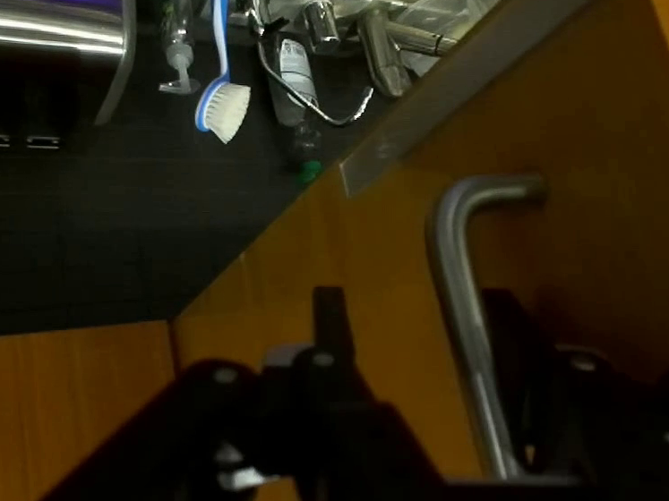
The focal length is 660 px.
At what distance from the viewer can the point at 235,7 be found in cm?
91.2

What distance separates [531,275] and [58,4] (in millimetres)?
569

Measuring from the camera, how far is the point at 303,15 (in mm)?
969

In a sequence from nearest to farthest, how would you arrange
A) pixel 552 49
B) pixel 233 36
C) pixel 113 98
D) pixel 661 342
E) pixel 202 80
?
pixel 661 342 → pixel 552 49 → pixel 113 98 → pixel 202 80 → pixel 233 36

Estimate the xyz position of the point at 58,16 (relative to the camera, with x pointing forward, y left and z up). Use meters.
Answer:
(0.590, 0.252, 0.214)

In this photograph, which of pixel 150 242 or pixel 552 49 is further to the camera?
pixel 150 242

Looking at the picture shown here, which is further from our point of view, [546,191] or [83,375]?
[83,375]

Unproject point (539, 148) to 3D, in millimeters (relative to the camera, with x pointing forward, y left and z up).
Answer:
(165, -50, 25)

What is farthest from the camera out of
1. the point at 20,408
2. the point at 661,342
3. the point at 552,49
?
the point at 20,408

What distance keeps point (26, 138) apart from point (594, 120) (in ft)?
2.333

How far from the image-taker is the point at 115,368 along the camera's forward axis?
466 millimetres

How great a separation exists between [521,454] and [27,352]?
39.4 centimetres

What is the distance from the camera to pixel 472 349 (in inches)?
5.63

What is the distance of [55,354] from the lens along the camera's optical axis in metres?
0.448

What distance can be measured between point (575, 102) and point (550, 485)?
9.3cm

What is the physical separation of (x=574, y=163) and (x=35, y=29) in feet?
1.846

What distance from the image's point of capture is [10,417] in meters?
0.418

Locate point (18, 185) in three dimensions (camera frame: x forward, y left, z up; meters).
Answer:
(0.774, 0.382, 0.079)

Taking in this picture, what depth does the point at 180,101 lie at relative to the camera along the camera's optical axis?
0.910 m

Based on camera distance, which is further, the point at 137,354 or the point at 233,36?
the point at 233,36

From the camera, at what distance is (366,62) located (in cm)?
109.8

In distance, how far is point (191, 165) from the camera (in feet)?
2.977

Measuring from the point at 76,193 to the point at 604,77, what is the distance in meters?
0.765
